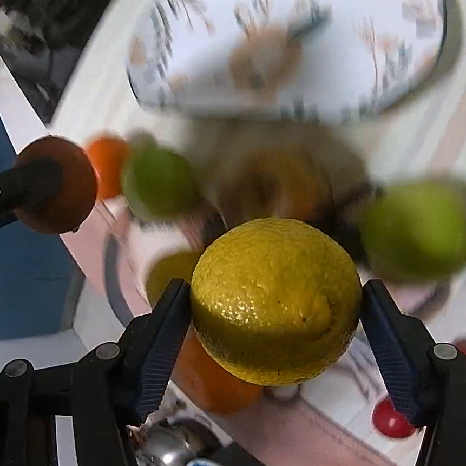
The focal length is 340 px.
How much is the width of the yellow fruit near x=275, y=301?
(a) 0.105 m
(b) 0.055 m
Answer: (b) 0.055 m
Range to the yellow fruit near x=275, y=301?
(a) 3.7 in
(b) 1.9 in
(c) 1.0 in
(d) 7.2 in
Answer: (a) 3.7 in
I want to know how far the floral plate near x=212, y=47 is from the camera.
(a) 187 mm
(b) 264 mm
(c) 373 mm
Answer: (b) 264 mm
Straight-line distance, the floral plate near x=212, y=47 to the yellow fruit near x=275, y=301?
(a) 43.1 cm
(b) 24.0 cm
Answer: (b) 24.0 cm
